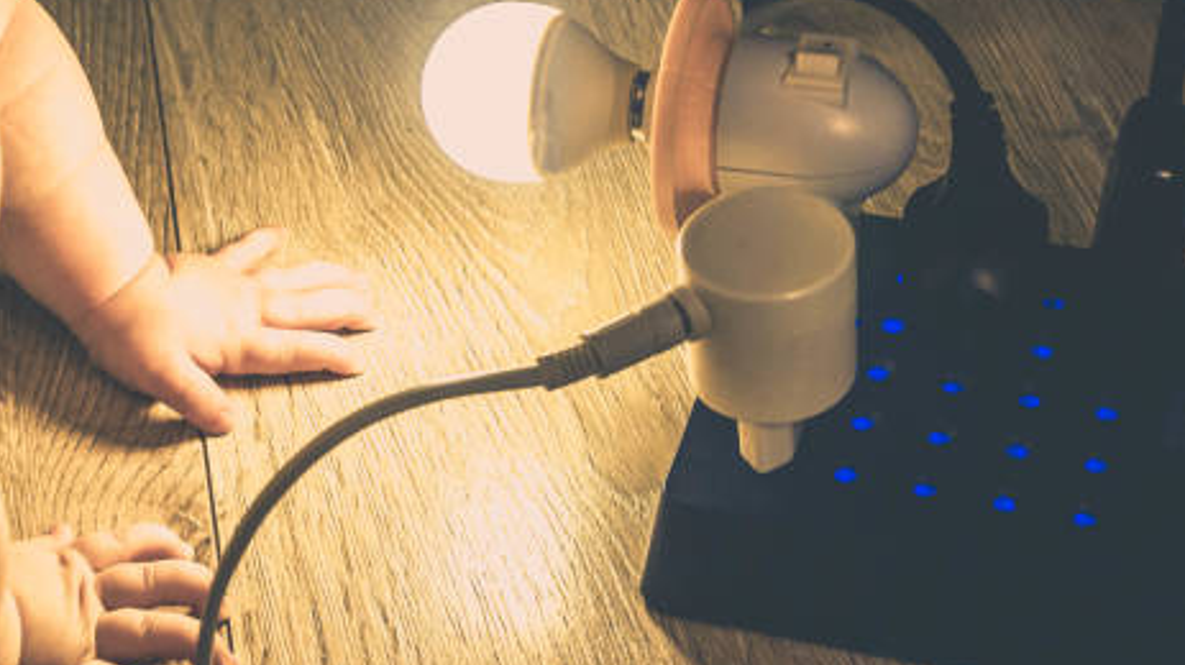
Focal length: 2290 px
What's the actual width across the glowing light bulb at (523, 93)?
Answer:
About 4.8 cm.
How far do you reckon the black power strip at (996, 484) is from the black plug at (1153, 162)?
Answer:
About 9.4 cm.
